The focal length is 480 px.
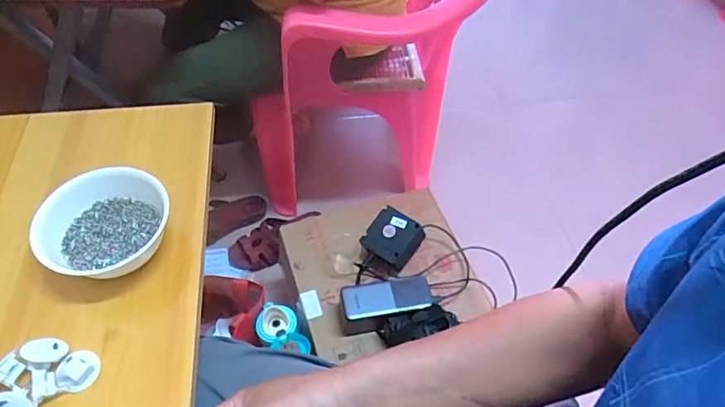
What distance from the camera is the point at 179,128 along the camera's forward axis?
22.66 inches

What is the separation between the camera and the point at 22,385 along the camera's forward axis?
38.8cm

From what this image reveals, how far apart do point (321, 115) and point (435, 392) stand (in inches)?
33.77

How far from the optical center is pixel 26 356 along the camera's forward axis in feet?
1.276

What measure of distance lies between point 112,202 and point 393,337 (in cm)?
38.4

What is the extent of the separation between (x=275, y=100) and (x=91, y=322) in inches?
22.23

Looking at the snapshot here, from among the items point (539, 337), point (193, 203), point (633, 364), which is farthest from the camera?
point (193, 203)

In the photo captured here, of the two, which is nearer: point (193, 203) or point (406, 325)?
point (193, 203)

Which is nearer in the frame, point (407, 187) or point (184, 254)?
point (184, 254)

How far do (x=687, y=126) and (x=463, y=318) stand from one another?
4.419 ft

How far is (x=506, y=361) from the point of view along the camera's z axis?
0.366 m

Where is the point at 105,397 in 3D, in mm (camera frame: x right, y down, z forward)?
(-210, 158, 394)

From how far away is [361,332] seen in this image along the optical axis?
2.328 feet

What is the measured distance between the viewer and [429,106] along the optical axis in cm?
95.3

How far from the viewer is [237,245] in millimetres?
1010

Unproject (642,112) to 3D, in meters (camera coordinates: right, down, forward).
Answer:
(0.934, -0.305, 1.610)

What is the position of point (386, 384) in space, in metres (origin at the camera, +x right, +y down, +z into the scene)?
(0.017, 0.131, 0.349)

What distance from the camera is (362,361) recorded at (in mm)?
356

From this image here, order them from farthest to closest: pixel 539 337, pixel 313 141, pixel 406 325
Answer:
1. pixel 313 141
2. pixel 406 325
3. pixel 539 337

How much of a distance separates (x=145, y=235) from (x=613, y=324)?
1.369 feet

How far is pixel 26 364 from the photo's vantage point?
0.386 m

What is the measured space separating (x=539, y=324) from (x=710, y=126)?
164.3 cm
